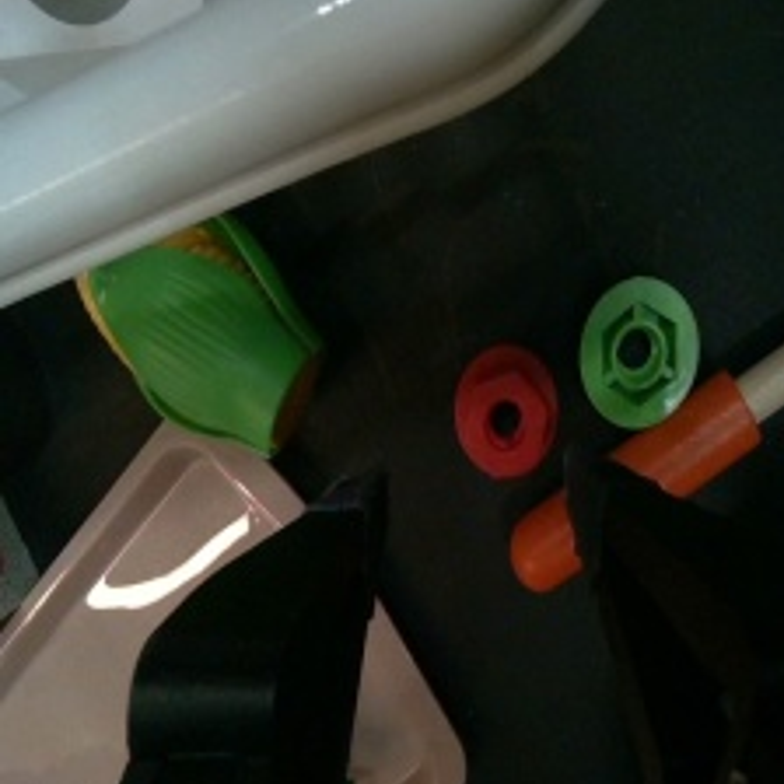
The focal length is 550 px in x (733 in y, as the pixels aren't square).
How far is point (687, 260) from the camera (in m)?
0.170
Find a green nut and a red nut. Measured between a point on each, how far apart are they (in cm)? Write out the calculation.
Green nut: at (642, 337), depth: about 17.0 cm
Red nut: at (505, 414), depth: about 18.4 cm
Difference in the image plane: about 4.5 cm
Depth difference = 18.4 - 17.0 = 1.4 cm
Straight-line distance = sqrt(difference in the image plane^2 + depth difference^2) = sqrt(4.5^2 + 1.4^2) = 4.7 cm
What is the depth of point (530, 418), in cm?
17.1
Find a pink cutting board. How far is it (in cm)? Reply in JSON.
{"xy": [89, 698], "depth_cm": 23.1}
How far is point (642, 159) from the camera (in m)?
0.167
